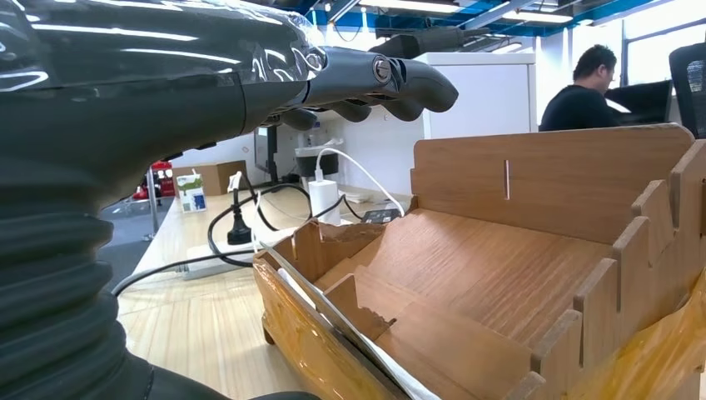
Measured from the camera, the spot at pixel (619, 221) is 166 millimeters away.
